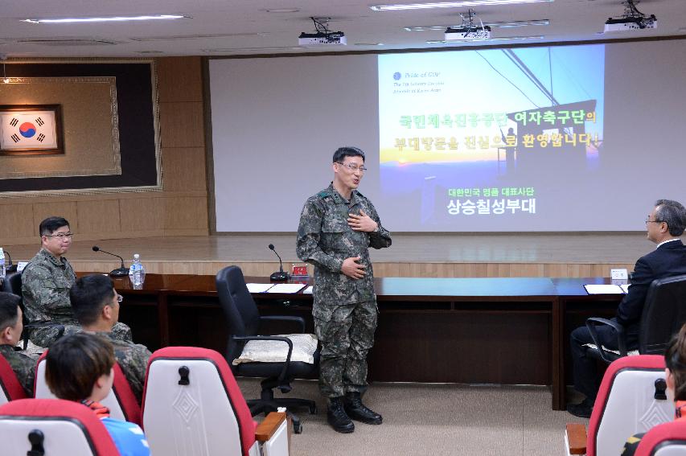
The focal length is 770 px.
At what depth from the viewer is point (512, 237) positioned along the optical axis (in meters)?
9.44

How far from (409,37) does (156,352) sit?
6.64m

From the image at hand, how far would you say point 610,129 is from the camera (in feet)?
30.5

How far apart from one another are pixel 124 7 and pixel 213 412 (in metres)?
4.63

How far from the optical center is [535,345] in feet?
15.9

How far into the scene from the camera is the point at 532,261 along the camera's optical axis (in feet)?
24.4

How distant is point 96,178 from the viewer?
10.2 metres

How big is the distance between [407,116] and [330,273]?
5.77 metres

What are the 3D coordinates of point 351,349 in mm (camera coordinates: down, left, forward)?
(686, -50, 4328)

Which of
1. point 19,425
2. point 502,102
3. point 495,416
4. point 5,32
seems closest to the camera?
point 19,425

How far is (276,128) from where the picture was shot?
10094 mm

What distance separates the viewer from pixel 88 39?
27.2ft

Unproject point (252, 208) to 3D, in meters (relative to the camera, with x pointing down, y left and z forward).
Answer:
(-0.26, 1.22, 10.29)

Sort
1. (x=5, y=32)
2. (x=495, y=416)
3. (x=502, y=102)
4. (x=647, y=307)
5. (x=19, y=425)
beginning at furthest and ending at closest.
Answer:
(x=502, y=102) → (x=5, y=32) → (x=495, y=416) → (x=647, y=307) → (x=19, y=425)

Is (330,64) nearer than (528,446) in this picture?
No

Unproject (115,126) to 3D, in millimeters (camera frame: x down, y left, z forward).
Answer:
(-1346, 3022, 10172)

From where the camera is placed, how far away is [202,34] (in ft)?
26.4

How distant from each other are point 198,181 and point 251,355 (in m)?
6.54

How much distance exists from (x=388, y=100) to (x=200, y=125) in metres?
2.58

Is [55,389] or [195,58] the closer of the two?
[55,389]

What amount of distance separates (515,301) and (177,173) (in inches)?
272

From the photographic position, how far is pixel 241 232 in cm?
1036

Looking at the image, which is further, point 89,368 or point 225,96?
point 225,96
